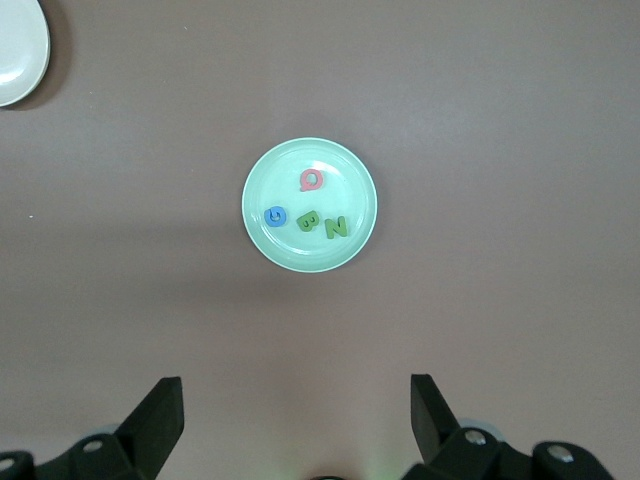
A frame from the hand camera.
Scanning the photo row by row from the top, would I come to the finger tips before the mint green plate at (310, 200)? no
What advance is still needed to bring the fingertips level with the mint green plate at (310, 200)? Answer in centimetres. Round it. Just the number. 43
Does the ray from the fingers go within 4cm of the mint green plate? no
